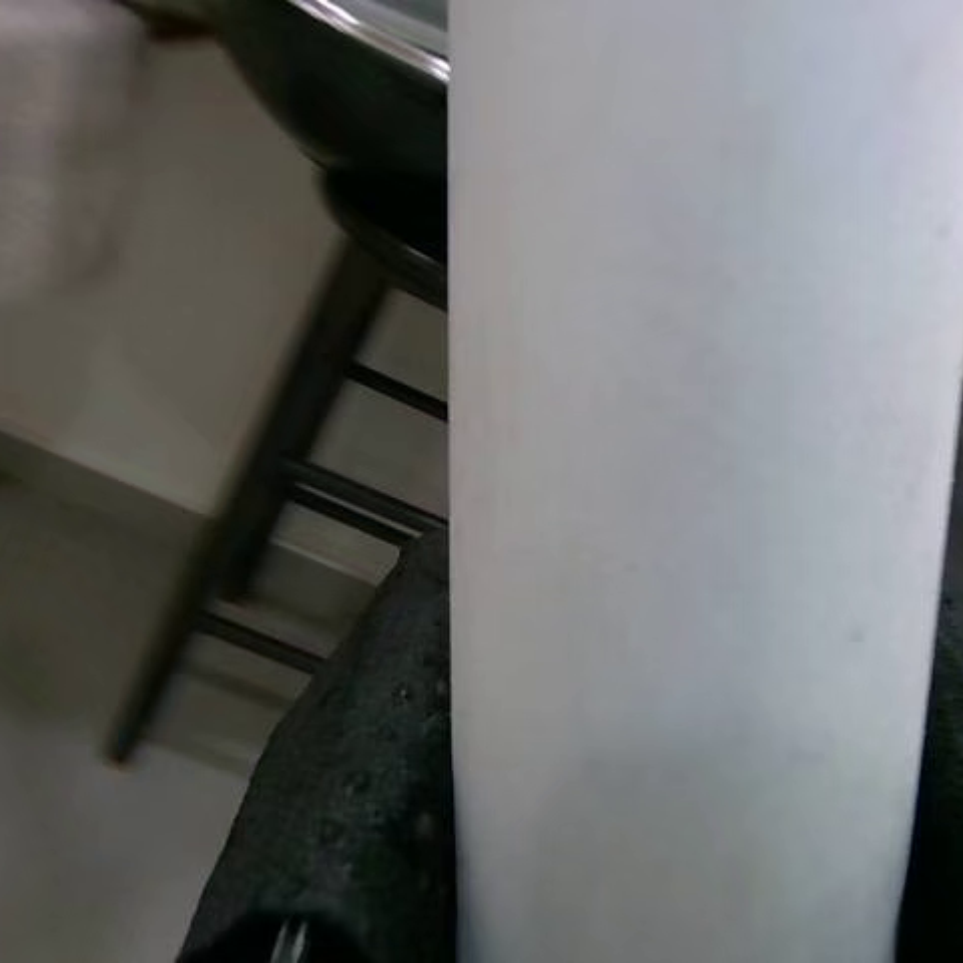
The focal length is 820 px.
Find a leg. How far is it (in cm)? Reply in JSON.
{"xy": [707, 460], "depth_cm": 5.2}
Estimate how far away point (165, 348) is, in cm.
88.2
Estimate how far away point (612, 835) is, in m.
0.056
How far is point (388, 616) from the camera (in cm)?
7.1
